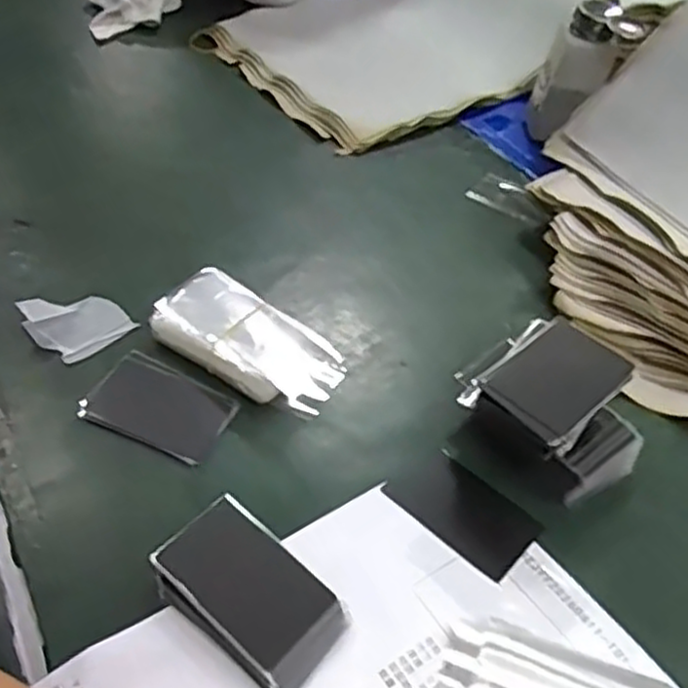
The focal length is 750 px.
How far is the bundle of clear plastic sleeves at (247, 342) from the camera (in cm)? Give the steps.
Opposite edges: (168, 293), (330, 398)
Actual size ~ 13.2 cm
Size in the image = sqrt((330 - 168)**2 + (398 - 293)**2) = 193 px
Depth = focal length * actual size / size in the image = 750 * 13.2 / 193 = 51.3 cm
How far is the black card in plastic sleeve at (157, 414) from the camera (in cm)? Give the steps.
Opposite edges: (99, 382), (217, 441)
Actual size ~ 8.6 cm
Size in the image = sqrt((217 - 99)**2 + (441 - 382)**2) = 132 px
Depth = focal length * actual size / size in the image = 750 * 8.6 / 132 = 48.9 cm
